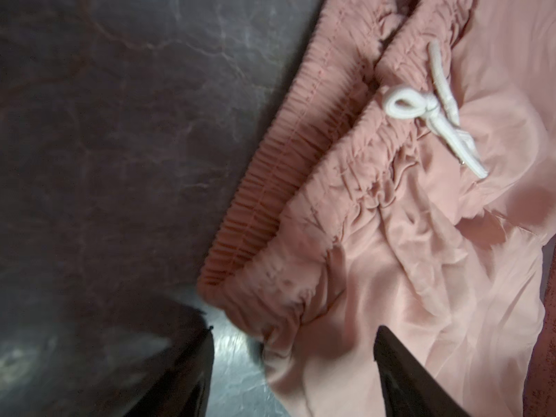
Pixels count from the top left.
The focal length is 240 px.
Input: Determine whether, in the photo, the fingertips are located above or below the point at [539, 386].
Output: above
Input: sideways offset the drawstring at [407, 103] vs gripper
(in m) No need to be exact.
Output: right by 0.05
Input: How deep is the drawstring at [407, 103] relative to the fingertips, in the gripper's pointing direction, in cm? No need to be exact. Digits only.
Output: 5
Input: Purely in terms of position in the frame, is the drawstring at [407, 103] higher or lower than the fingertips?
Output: higher
